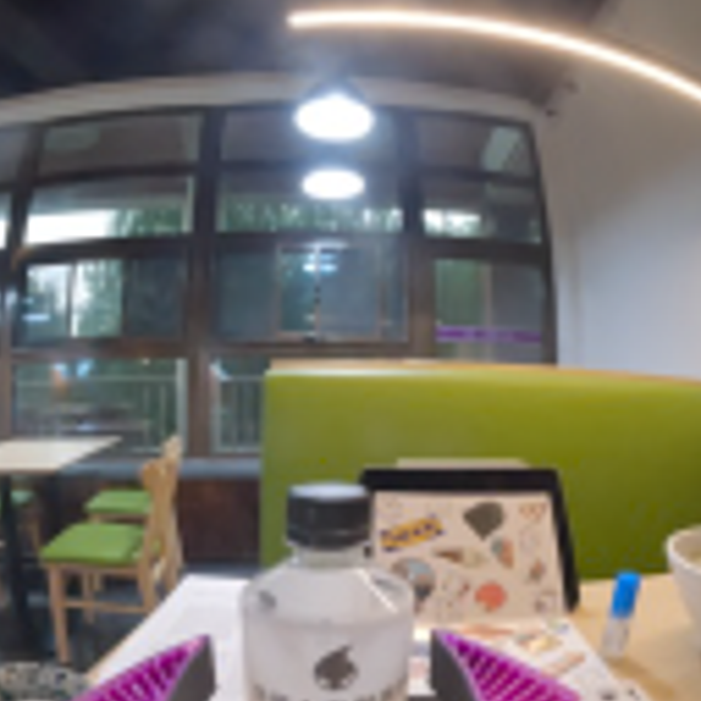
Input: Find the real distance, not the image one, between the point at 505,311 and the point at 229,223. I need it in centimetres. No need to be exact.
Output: 182 centimetres.
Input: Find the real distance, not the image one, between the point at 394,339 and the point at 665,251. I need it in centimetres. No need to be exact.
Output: 168 centimetres.
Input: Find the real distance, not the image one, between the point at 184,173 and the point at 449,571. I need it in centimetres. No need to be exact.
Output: 309 centimetres.
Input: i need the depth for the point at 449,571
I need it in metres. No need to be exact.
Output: 0.47 metres.
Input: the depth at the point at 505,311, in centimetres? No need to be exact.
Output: 300 centimetres.
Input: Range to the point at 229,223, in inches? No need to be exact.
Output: 116 inches.
